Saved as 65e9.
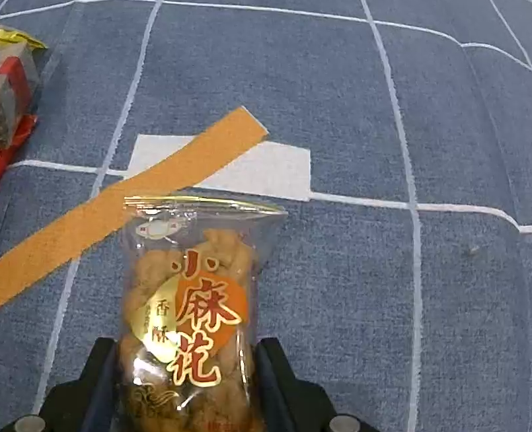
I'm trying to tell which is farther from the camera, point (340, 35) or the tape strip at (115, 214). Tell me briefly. Point (340, 35), by depth.
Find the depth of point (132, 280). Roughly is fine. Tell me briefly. About 12cm.
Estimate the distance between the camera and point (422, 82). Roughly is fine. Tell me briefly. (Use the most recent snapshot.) 20cm, roughly.
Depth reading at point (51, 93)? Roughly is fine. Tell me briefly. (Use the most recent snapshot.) Looks like 18cm.
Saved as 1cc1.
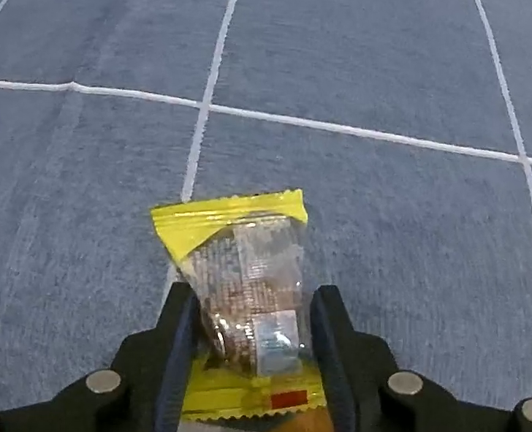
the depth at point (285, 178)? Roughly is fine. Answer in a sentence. It's roughly 15cm from the lens.
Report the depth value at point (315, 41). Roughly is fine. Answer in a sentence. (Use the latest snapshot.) The depth is 18cm.
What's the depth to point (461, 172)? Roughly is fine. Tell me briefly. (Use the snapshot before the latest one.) 17cm or so.
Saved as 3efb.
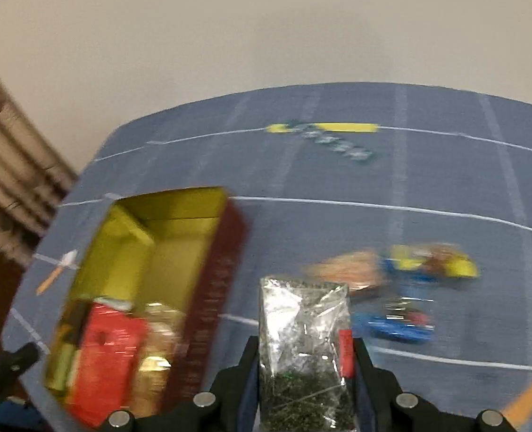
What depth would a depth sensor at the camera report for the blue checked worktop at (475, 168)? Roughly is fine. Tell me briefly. Estimated at 24cm.
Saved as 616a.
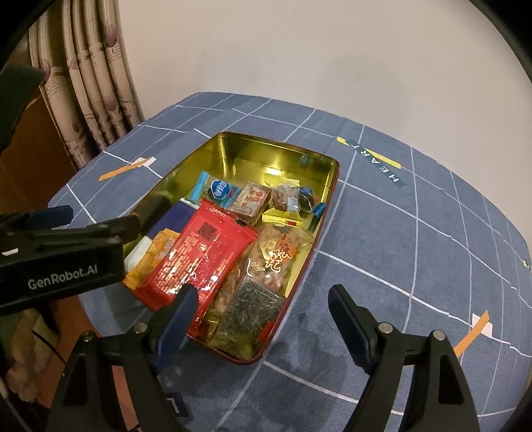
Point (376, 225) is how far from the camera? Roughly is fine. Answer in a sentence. I'd estimate 23cm.
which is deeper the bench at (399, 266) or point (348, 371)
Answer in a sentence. The farther one is the bench at (399, 266).
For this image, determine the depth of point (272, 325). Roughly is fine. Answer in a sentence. That's 13cm.
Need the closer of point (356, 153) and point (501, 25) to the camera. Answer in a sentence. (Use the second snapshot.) That's point (356, 153).
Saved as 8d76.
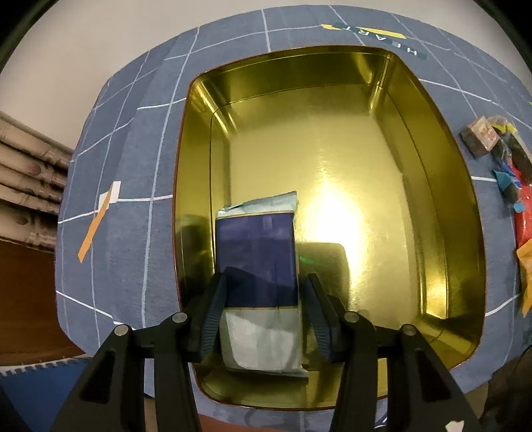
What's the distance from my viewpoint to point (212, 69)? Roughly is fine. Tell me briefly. 13cm from the camera.
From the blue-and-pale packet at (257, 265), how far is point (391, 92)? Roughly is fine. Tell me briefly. Best guess: 19cm.
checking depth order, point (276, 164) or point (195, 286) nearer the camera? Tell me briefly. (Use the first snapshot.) Point (195, 286), it seems.
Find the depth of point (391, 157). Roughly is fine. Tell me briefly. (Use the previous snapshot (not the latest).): Around 33cm.
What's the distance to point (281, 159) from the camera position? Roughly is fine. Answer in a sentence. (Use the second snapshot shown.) Point (281, 159) sits about 15cm away.
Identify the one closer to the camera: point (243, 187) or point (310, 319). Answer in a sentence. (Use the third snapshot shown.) It looks like point (310, 319) is nearer.
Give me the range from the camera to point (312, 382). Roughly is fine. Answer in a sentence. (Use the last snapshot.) It's 12cm away.
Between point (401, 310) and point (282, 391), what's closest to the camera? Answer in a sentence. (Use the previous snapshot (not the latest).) Point (282, 391) is closer.
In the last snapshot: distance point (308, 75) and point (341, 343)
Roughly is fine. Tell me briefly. Roughly 19cm in a straight line.
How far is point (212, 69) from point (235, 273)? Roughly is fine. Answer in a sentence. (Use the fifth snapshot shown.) My estimate is 16cm.
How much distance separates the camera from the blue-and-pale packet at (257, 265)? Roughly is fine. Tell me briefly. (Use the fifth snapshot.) Depth: 12cm.
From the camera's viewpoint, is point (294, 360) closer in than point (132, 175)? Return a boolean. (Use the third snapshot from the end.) true
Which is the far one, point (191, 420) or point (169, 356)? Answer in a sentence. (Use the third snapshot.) Point (169, 356) is further.
